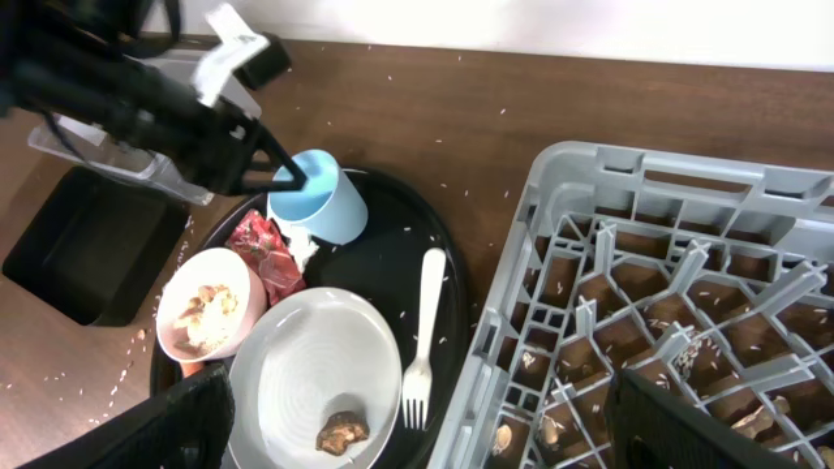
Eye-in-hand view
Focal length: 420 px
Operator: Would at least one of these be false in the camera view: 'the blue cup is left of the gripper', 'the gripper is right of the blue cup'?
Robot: no
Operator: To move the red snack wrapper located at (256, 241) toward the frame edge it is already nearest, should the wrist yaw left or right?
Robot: right
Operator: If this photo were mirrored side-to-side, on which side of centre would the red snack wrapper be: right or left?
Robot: right
